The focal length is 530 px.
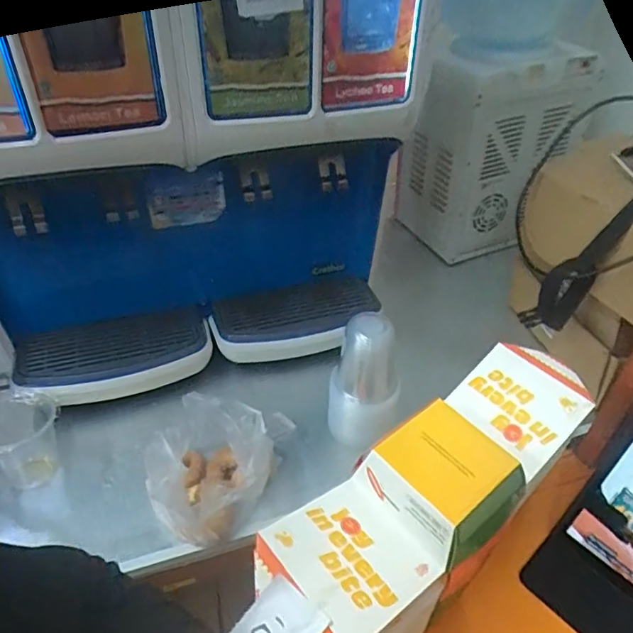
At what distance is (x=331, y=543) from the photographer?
412 mm

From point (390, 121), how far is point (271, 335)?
0.341m

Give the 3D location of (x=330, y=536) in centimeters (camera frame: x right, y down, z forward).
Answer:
(1.1, 17.5, 41.7)

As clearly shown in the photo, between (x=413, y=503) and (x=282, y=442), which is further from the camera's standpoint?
(x=282, y=442)

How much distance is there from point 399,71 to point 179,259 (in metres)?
0.436

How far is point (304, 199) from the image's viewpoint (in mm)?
756

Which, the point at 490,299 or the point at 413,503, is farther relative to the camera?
the point at 490,299

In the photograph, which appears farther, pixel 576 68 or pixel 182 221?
pixel 576 68

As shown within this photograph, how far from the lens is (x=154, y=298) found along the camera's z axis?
90.8 centimetres

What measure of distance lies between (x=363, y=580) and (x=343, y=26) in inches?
20.88

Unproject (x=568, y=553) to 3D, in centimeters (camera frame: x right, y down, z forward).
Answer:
(28.0, 26.4, 58.5)

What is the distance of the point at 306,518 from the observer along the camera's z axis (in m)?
0.428

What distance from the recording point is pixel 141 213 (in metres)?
0.671

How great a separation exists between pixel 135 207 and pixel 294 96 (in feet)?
0.775

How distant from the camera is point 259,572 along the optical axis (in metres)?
0.388

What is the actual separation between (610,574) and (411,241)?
2.269ft

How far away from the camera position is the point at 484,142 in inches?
35.33

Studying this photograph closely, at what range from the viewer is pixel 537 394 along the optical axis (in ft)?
1.677

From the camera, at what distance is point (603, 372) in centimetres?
70.7

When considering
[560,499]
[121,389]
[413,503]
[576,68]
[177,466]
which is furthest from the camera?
[576,68]

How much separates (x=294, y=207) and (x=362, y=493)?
44.7 cm

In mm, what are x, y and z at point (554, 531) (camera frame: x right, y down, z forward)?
(269, 243, 594)

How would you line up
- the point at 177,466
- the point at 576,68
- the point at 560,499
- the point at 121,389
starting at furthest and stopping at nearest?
the point at 576,68
the point at 121,389
the point at 560,499
the point at 177,466
